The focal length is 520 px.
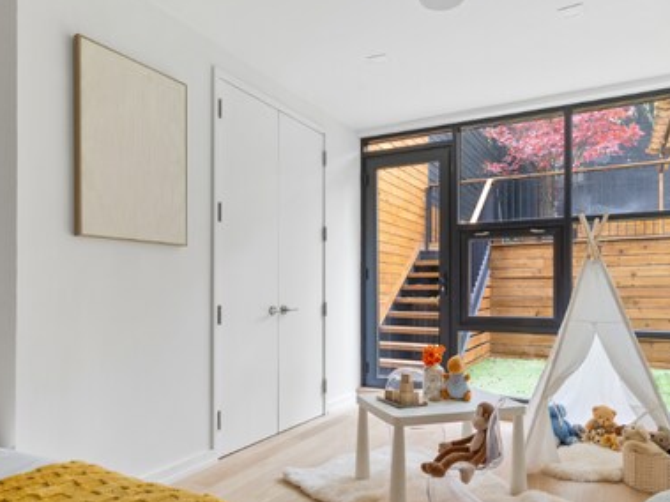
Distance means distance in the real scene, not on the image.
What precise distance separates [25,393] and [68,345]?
0.25m

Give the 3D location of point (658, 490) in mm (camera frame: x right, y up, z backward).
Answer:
(1586, -1173, -2363)

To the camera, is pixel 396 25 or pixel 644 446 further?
pixel 396 25

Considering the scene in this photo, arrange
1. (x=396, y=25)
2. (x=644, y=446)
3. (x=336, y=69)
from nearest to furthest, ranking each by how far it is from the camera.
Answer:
(x=644, y=446)
(x=396, y=25)
(x=336, y=69)

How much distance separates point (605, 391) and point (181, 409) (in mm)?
2639

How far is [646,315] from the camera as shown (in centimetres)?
359

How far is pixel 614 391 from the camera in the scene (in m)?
3.23

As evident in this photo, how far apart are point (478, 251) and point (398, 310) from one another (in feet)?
2.96

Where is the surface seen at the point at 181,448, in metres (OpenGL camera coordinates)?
(-0.82, -1.07, -2.81)

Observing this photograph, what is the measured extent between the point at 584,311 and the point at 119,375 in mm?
2486

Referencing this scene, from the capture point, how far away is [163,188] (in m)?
2.78

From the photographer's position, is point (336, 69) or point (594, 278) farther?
point (336, 69)

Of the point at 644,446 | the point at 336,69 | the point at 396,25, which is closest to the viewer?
the point at 644,446

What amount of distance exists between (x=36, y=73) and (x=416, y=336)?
3.32 metres

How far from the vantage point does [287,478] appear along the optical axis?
2717 millimetres

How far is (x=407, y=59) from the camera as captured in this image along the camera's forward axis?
3.35 metres

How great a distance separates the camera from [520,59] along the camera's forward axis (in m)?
3.29

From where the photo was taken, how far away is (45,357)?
2.26 m

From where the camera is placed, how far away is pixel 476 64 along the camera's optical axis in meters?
3.39

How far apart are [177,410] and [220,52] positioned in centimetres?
209

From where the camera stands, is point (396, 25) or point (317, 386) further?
point (317, 386)

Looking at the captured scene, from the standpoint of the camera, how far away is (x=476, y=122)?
4.31 meters

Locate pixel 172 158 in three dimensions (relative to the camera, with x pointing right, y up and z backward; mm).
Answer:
(-834, 469, -2847)
